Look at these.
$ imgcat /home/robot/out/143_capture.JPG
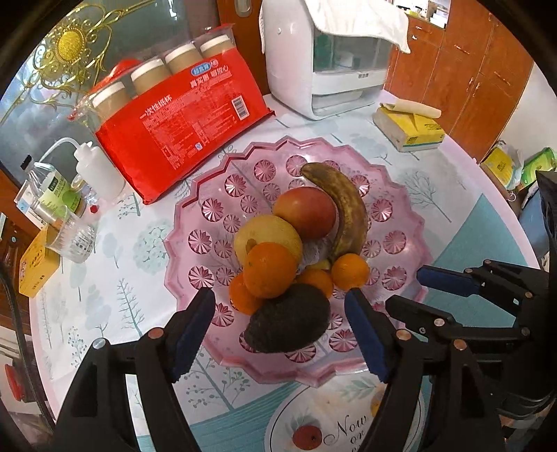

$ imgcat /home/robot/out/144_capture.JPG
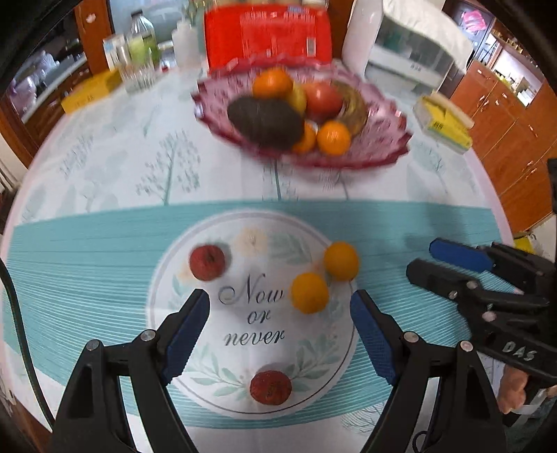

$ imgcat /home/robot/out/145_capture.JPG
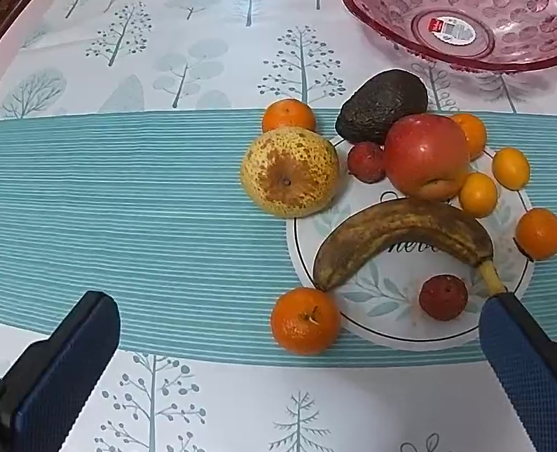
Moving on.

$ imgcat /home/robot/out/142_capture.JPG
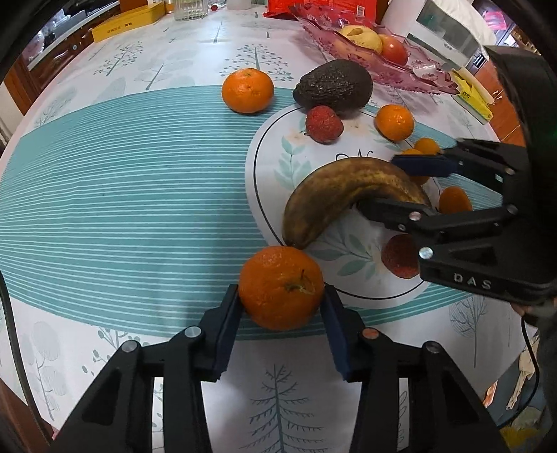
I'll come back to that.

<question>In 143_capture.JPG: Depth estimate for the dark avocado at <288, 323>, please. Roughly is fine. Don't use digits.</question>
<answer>Fifteen centimetres.</answer>
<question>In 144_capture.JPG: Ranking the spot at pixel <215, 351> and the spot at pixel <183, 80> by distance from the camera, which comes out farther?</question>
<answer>The spot at pixel <183, 80>.</answer>
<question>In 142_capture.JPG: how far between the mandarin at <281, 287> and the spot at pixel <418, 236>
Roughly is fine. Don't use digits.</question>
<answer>Eight centimetres.</answer>
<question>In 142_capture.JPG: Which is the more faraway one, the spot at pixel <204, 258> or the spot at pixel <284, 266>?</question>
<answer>The spot at pixel <204, 258>.</answer>
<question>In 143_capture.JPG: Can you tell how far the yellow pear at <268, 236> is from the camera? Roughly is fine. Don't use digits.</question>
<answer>Twenty centimetres.</answer>
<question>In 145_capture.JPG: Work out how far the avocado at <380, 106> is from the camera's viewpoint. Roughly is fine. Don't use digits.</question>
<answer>Thirty-two centimetres.</answer>
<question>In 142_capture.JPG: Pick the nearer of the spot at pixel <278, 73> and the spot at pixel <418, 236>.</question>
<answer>The spot at pixel <418, 236>.</answer>
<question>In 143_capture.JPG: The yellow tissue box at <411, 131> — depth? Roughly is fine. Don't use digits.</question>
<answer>Thirty centimetres.</answer>
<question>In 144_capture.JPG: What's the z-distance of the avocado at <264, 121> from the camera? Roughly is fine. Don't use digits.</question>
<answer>Seventeen centimetres.</answer>
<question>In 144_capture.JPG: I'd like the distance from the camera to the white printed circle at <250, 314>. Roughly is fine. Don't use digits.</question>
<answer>Eighteen centimetres.</answer>
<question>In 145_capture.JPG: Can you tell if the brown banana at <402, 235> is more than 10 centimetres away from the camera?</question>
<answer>Yes.</answer>
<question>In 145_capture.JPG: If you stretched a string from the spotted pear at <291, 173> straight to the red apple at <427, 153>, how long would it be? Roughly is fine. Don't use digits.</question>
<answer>Ten centimetres.</answer>
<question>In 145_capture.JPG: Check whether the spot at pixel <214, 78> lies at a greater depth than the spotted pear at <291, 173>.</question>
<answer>Yes.</answer>
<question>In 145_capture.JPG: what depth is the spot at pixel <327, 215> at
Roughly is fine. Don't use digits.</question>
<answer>Thirty-three centimetres.</answer>
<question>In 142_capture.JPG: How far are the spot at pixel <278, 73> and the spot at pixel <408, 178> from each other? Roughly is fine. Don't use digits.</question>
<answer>Eighteen centimetres.</answer>
